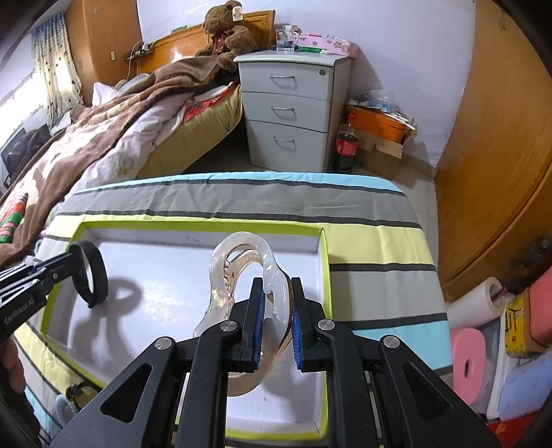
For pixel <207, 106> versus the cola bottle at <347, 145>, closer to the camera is pixel <207, 106>.
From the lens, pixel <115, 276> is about 16.9 cm away.
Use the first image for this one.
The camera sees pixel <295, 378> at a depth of 12.3 cm.
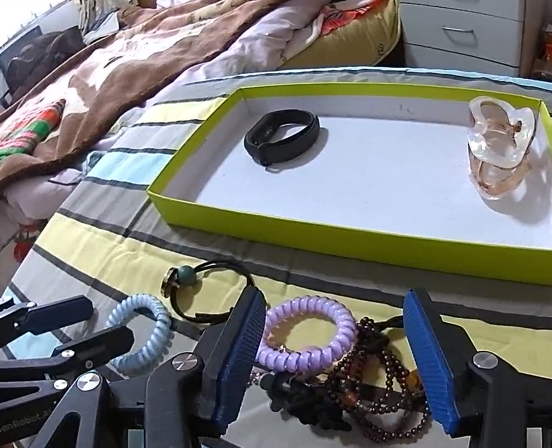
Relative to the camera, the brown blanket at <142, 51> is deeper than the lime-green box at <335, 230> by 80.6 cm.
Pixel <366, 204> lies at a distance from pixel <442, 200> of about 5.0 cm.
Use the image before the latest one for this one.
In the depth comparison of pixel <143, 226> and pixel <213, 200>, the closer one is pixel <143, 226>.
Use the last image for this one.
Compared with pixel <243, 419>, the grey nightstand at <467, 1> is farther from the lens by 50.0 cm.
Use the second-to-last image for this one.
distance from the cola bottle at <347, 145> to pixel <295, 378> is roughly 91.5 cm
